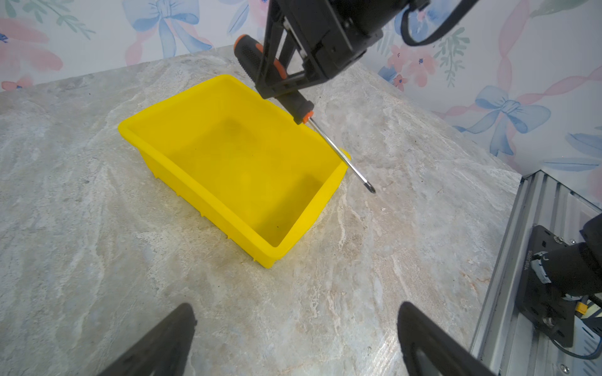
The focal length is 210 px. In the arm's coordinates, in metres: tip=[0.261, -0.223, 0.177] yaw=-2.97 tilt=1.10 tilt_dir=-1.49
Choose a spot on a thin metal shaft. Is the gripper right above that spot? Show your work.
Thin metal shaft: pixel (339, 153)
Spot straight below the gripper: (268, 336)
Offset right in the picture ≈ 0.068 m
Offset up in the picture ≈ 0.175 m
Picture right, in the arm's axes = (cos(yaw), sin(yaw)) = (cos(-2.97), sin(-2.97)) = (-0.985, -0.171)
Picture up, in the arm's axes = (-sin(yaw), cos(yaw)) = (0.171, -0.985)
Move = offset right × picture right + offset up × picture up = 0.068 × (-0.985, -0.171) + 0.175 × (0.171, -0.985) = (-0.037, -0.184) m
Goal = tip + move = (0.261, -0.223) + (-0.037, -0.184) = (0.224, -0.407) m
Length of the move = √((-0.037)² + (-0.184)²) = 0.188 m
Lined up (within 0.02 m)? 0.188 ≥ 0.02, so no
